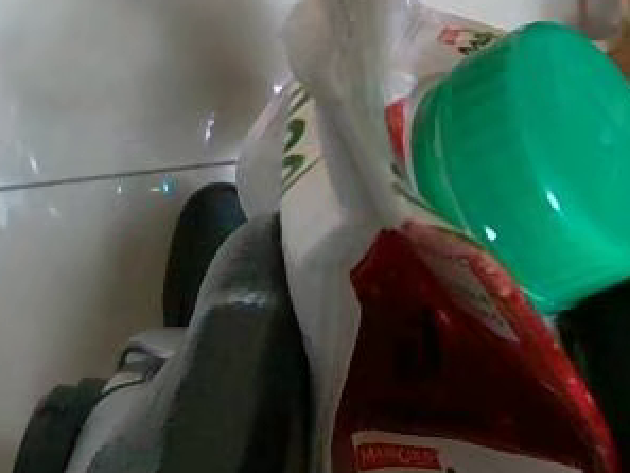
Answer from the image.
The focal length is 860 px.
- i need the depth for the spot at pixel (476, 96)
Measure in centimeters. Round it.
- 7 cm
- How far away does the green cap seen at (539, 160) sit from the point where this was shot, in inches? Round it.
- 3 in
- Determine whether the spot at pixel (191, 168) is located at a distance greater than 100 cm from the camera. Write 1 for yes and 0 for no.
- 0
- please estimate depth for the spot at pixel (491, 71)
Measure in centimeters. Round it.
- 7 cm
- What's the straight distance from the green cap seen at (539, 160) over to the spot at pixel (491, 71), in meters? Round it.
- 0.01 m
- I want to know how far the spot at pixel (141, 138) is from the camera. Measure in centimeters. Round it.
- 62 cm
